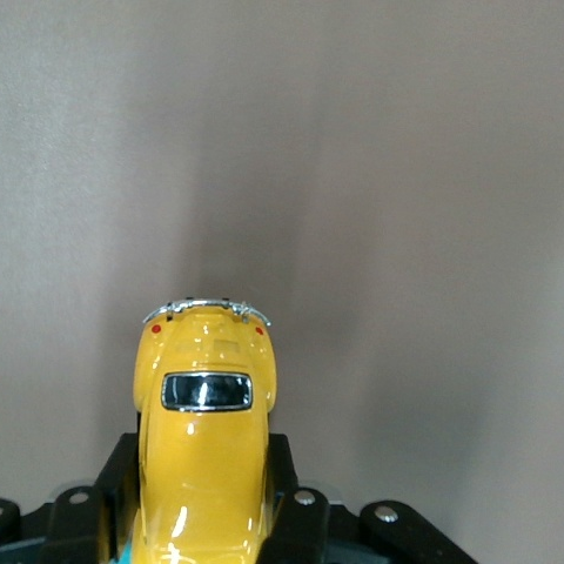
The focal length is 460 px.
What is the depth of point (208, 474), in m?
0.13
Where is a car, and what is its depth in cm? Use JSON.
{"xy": [205, 400], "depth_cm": 13.2}
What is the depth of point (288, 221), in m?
0.24
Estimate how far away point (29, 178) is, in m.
0.22
